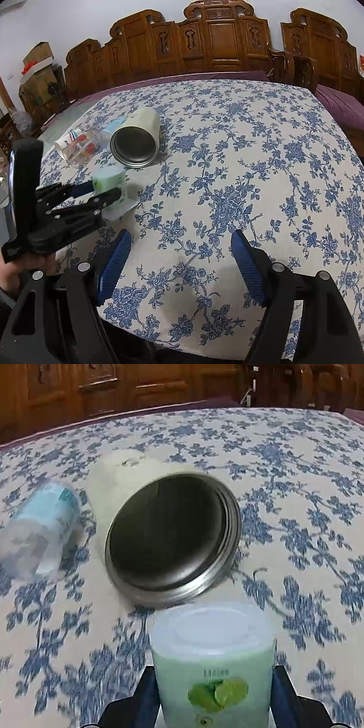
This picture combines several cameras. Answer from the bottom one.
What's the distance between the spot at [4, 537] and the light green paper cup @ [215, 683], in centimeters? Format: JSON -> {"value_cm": 20.3}
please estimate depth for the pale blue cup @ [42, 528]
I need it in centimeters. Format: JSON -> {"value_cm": 22.1}
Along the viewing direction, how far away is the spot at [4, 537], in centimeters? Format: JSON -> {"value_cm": 21.6}
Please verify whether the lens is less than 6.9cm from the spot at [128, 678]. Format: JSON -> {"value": false}
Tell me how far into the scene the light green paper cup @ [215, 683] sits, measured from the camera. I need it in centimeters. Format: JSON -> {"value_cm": 9.3}
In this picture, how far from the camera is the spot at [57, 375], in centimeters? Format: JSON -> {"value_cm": 107.4}
